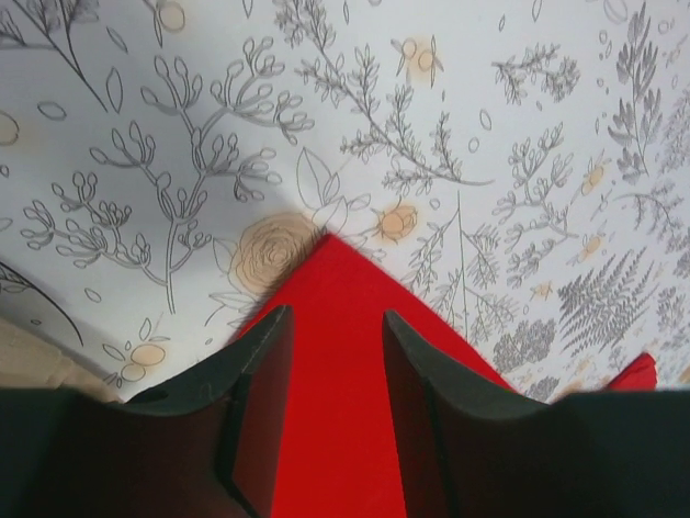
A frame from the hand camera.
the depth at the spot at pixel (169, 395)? It's about 0.073 meters away.
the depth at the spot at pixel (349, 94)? It's about 0.153 meters away.
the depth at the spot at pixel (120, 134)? It's about 0.126 meters away.
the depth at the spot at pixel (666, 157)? It's about 0.270 meters away.
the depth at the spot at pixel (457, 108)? It's about 0.177 meters away.
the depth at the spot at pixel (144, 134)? It's about 0.129 meters away.
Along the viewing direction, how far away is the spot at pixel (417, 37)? Close to 0.153 meters.
